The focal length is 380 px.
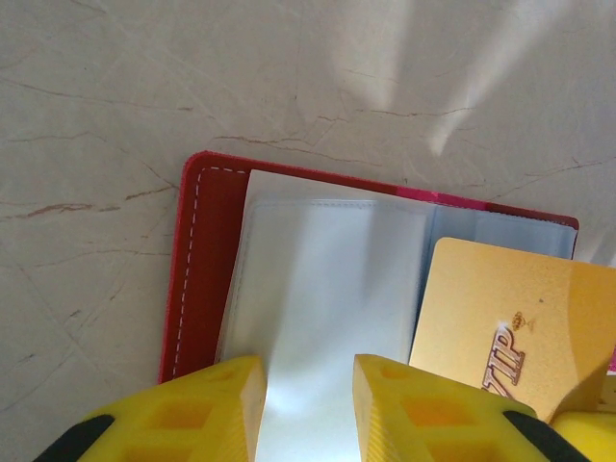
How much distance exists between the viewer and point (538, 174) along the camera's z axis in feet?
0.484

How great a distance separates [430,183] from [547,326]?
52mm

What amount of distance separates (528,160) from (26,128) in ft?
0.514

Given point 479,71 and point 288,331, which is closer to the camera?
point 288,331

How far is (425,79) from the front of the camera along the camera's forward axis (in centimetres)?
11.5

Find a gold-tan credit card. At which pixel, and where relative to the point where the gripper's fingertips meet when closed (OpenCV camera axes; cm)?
(500, 318), offset (5.3, -1.2, 1.0)

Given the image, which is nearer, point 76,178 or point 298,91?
point 76,178

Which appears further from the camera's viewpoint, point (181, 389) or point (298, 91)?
point (298, 91)

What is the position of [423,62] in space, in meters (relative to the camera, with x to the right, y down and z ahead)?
(0.036, -0.051, 0.113)

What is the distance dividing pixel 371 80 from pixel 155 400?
0.094 meters

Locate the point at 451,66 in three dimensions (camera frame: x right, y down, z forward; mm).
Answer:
(47, -53, 119)

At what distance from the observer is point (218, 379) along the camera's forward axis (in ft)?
0.251

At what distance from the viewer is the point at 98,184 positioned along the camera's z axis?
78mm

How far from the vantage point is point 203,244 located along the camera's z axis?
0.284 ft

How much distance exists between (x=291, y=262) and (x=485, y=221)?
0.074 metres

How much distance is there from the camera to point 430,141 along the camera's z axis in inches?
4.67

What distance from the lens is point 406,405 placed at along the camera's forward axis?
2.67 inches

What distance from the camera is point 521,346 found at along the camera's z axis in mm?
99
